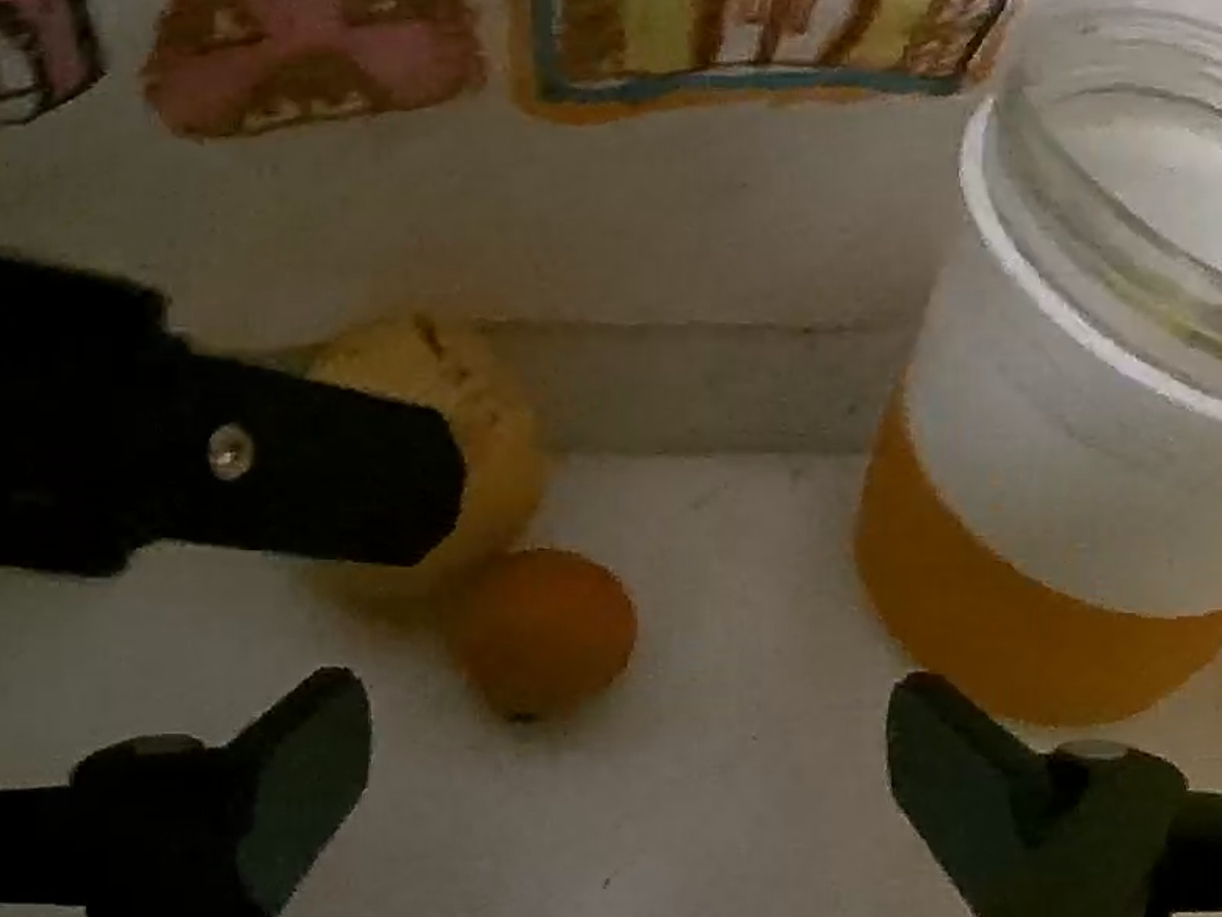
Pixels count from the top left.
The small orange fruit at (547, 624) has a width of 3 cm.
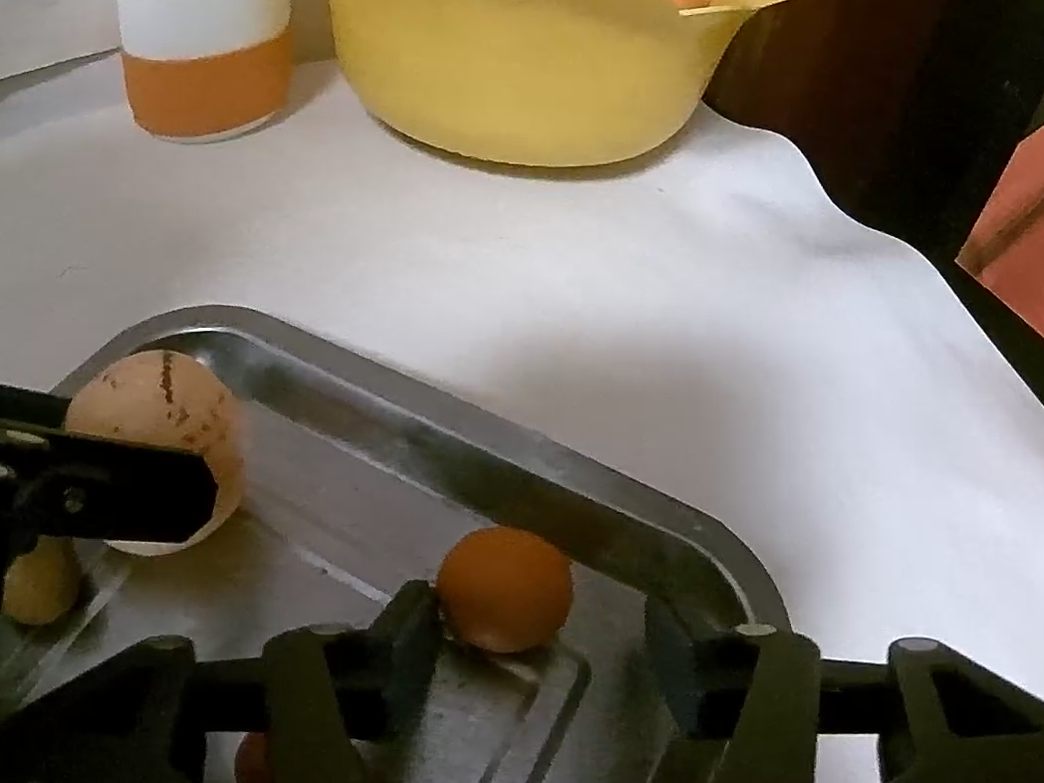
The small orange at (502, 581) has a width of 3 cm.
